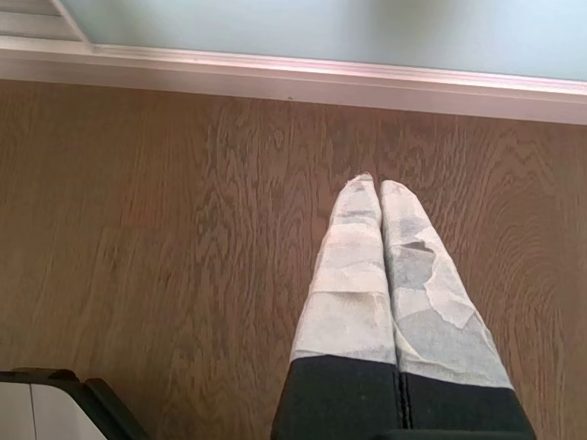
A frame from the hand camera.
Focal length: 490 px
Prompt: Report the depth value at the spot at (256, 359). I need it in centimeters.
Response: ~65 centimeters

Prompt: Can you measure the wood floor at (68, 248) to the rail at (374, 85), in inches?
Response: ~19 inches

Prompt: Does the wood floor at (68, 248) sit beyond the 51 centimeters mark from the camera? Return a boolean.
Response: true

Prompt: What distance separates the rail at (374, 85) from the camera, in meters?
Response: ~0.70 meters

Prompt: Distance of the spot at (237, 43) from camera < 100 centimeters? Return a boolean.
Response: true

